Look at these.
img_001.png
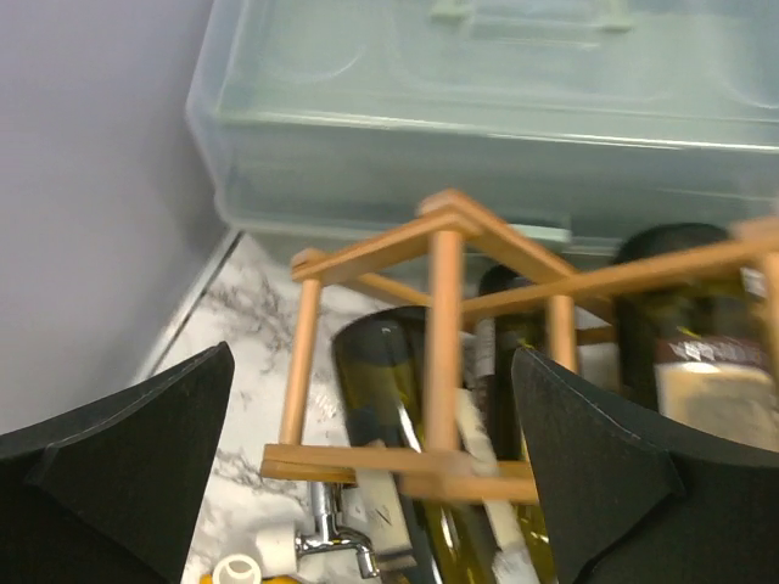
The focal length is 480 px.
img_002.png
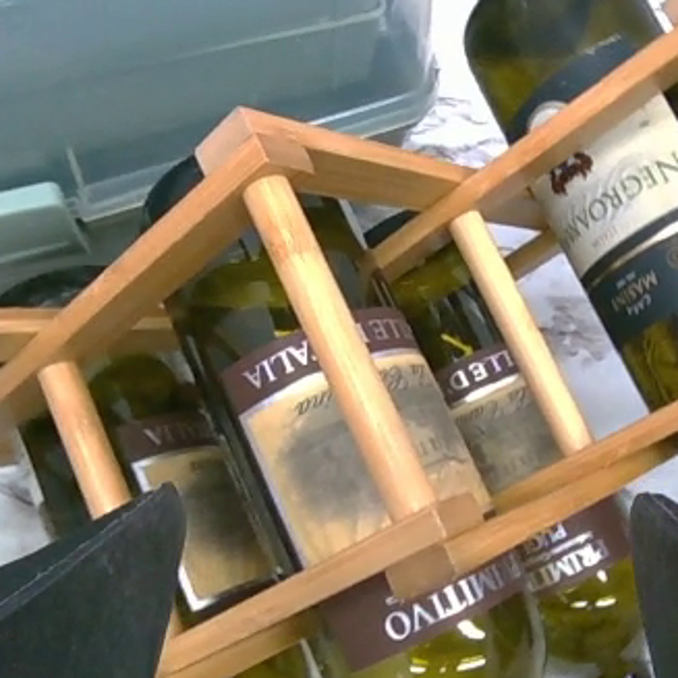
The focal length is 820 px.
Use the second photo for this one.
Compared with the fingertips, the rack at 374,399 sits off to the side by 10 millimeters left.
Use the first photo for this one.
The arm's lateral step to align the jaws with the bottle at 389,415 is 5 millimeters right.
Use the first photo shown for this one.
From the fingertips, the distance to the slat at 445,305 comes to 66 millimeters.
